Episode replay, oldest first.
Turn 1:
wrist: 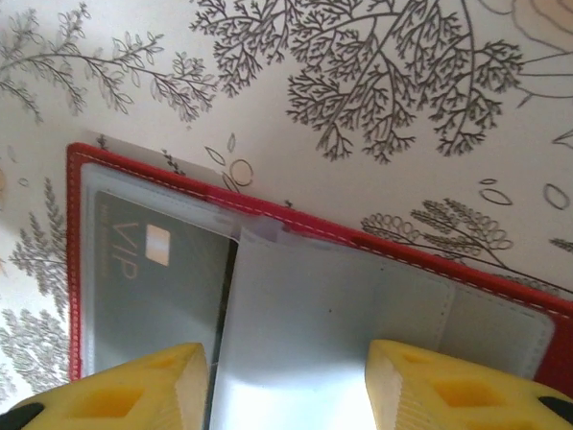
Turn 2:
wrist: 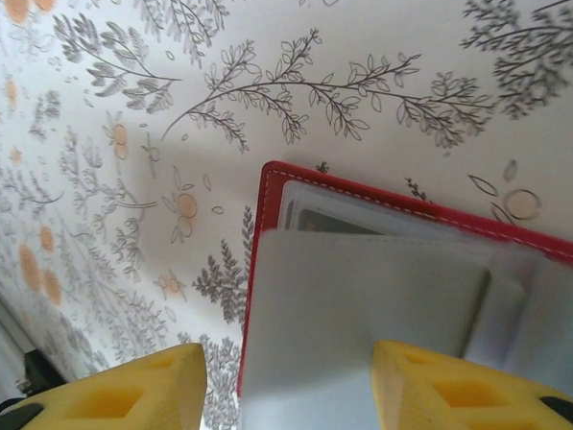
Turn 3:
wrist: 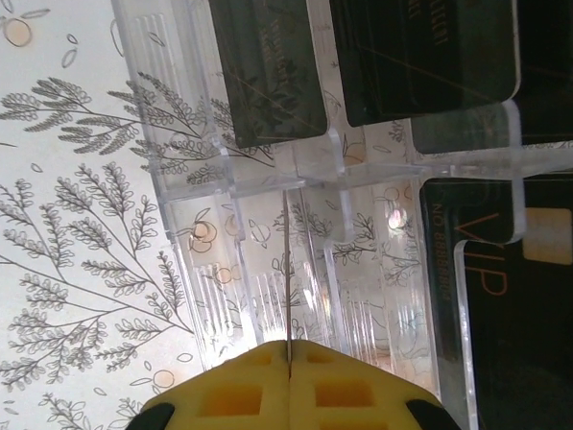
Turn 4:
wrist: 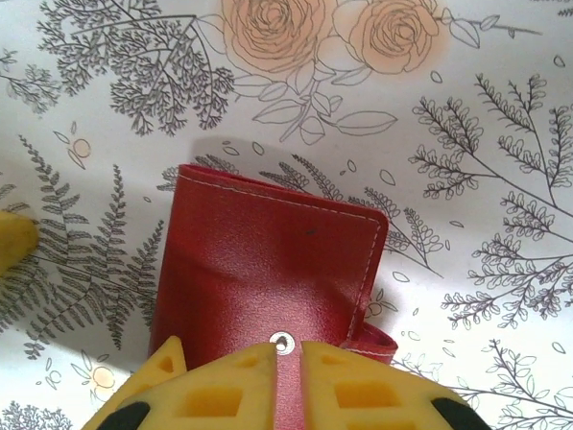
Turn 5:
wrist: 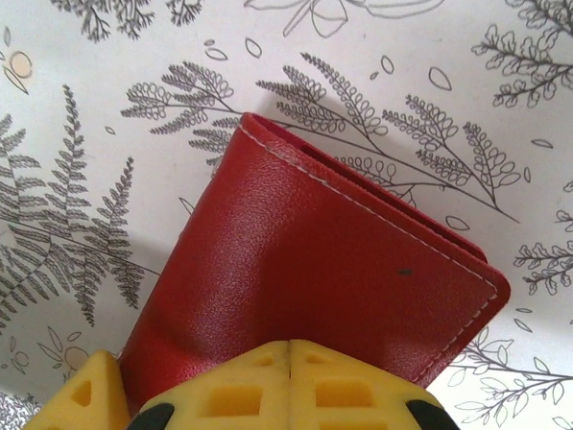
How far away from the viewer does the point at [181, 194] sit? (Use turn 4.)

12.6 centimetres

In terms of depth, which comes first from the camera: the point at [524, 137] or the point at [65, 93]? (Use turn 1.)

The point at [524, 137]

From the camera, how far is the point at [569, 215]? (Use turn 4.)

12.6 centimetres

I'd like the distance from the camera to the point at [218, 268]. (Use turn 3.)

15.8 centimetres

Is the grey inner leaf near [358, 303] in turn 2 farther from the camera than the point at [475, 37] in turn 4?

No

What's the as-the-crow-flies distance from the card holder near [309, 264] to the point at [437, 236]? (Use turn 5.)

3.0 centimetres

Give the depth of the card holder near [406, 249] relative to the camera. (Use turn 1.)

8.7 centimetres

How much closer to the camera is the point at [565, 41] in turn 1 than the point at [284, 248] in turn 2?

3.0 centimetres

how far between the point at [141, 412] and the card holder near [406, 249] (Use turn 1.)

6.3 centimetres

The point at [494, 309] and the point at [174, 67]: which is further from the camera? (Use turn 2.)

The point at [174, 67]

